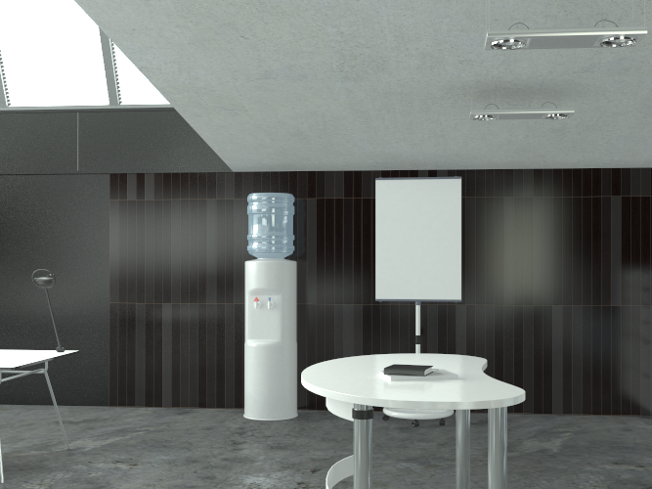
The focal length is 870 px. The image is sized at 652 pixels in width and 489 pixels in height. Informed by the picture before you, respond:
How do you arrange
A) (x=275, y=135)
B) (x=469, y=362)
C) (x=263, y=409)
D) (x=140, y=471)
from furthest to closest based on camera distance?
(x=263, y=409)
(x=275, y=135)
(x=140, y=471)
(x=469, y=362)

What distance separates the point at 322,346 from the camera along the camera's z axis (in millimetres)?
7161

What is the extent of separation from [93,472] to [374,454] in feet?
5.70

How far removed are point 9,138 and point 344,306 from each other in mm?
3228

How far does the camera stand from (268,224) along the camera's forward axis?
267 inches

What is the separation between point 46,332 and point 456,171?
3.74 metres

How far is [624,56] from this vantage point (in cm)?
465

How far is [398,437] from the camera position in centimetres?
607

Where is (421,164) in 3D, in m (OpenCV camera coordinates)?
(0.77, -0.64, 6.92)

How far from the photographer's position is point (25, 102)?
754 centimetres

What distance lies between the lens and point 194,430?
6358 millimetres

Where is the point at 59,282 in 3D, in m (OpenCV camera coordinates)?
(-2.28, 0.32, 7.48)

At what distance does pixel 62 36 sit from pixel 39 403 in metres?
3.11

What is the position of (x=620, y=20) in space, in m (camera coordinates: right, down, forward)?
(1.44, -1.10, 4.21)

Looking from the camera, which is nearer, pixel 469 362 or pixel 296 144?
pixel 469 362

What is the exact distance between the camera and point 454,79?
5054mm

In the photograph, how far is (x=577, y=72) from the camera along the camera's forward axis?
4.90 metres

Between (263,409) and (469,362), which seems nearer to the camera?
(469,362)

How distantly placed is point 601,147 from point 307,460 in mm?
3110

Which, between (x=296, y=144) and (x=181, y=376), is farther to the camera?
(x=181, y=376)

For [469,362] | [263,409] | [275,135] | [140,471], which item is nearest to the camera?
[469,362]

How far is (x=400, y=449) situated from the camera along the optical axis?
570 cm

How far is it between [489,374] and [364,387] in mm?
3747
